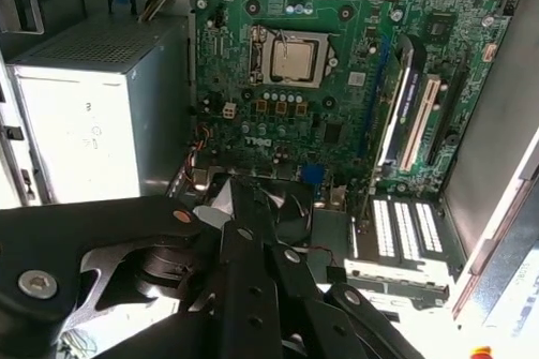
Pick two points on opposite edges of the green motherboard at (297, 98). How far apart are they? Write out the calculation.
Real size ~ 24.6 cm
Edges: (197, 103), (481, 89)
Size in pixels = sqrt((481 - 197)**2 + (103 - 89)**2) = 284 px
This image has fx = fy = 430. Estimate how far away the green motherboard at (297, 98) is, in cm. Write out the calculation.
Distance = focal length * real size / size in pixels = 430 * 24.6 / 284 = 37.2 cm
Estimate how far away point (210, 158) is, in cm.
44.8
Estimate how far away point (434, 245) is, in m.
0.368
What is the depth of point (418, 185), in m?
0.415
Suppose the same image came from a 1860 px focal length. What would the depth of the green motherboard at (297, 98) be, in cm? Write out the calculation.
Distance = focal length * real size / size in pixels = 1860 * 24.6 / 284 = 161.1 cm
